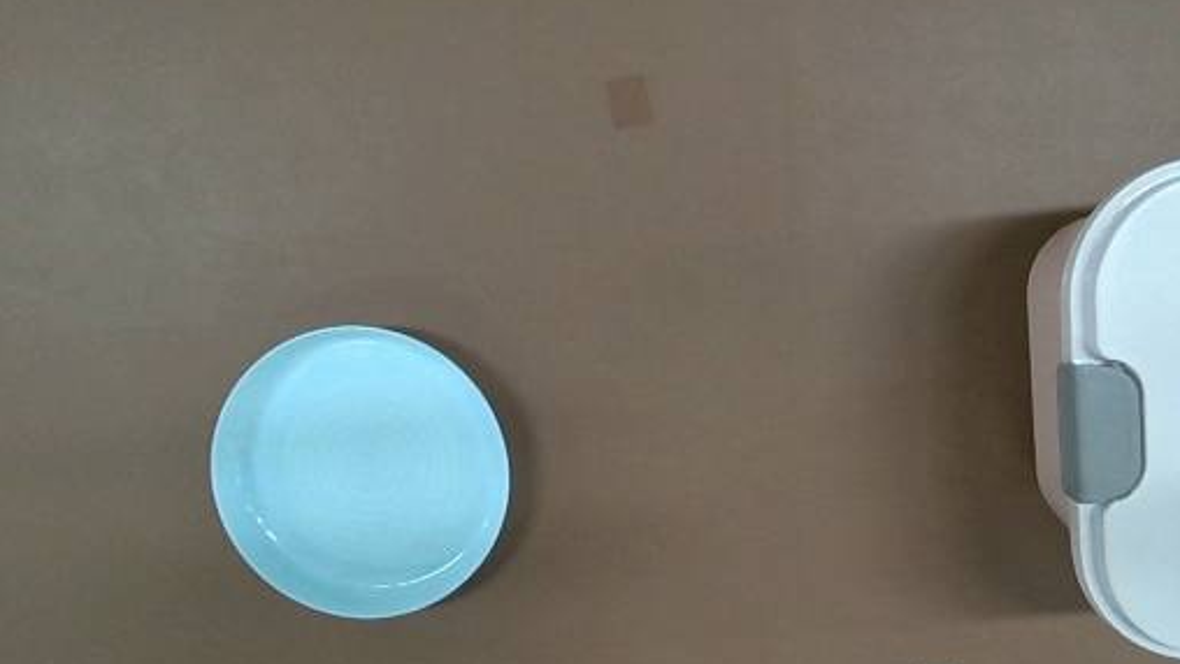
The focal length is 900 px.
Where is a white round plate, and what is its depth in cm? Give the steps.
Location: (361, 456)
Edges: (212, 471), (507, 471)
Size in the image = 507 - 212 = 295 px
Physical size: about 18.4 cm
Distance from the camera = focal length * physical size / size in the image = 900 * 18.4 / 295 = 56.1 cm
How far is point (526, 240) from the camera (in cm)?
55.5
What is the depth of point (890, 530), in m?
0.574
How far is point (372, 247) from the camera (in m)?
0.557
